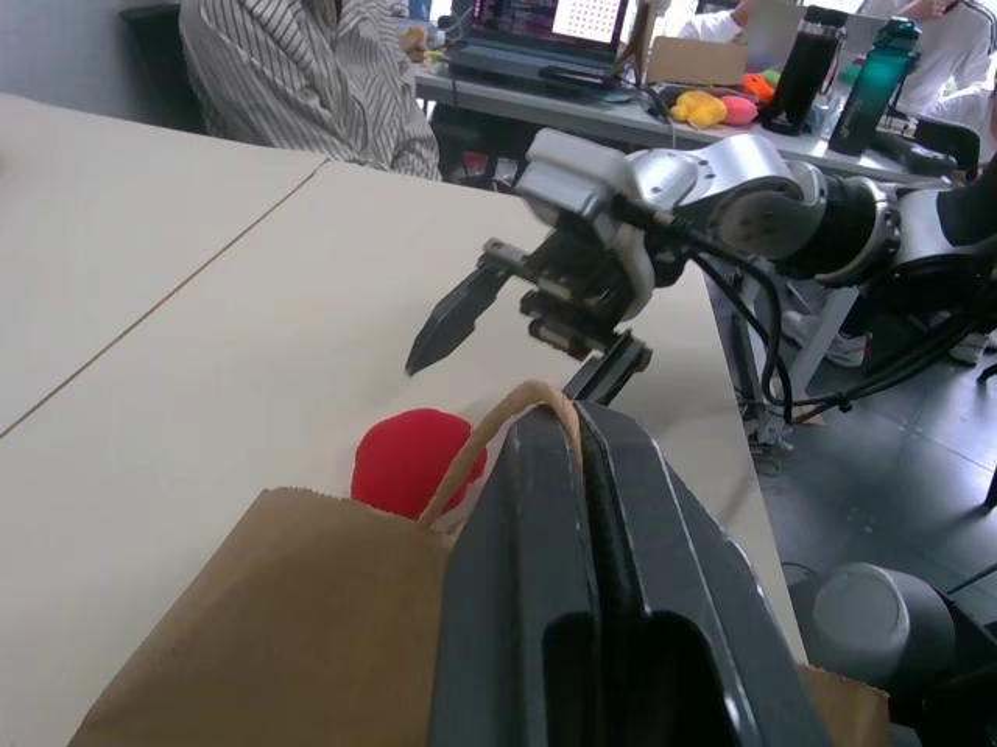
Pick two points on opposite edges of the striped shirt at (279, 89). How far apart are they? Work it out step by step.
Physical size ≈ 35.5 cm
Opposite edges: (195, 89), (413, 89)
Apparent size = 413 - 195 = 218 px
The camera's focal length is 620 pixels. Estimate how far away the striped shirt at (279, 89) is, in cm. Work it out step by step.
Distance = focal length * physical size / apparent size = 620 * 35.5 / 218 = 101.0 cm
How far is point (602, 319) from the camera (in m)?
0.306
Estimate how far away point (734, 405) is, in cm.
43.5
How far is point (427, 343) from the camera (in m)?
0.315
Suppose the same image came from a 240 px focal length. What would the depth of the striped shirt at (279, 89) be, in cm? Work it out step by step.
Distance = focal length * physical size / apparent size = 240 * 35.5 / 218 = 39.1 cm
